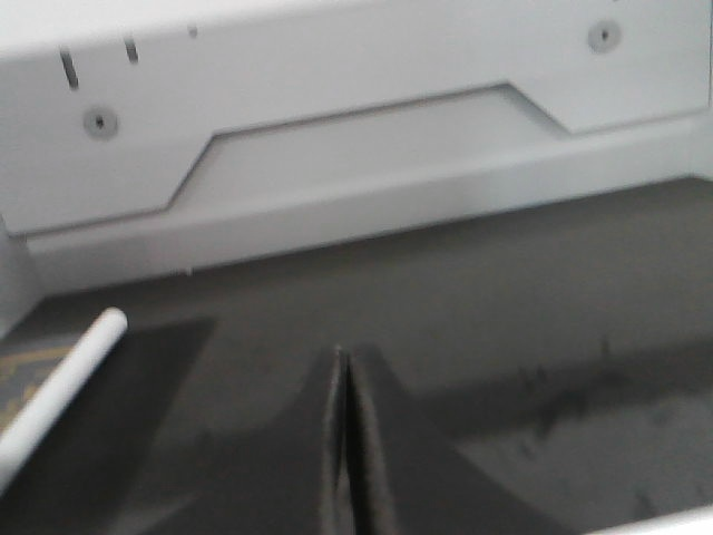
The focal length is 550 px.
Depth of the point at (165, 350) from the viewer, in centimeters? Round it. 70 cm
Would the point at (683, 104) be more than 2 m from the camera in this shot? no
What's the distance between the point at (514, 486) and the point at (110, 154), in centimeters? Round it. 79 cm
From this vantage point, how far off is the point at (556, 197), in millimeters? 1033 mm
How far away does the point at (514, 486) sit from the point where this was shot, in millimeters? 395 mm
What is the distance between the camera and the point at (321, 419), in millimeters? 85 mm
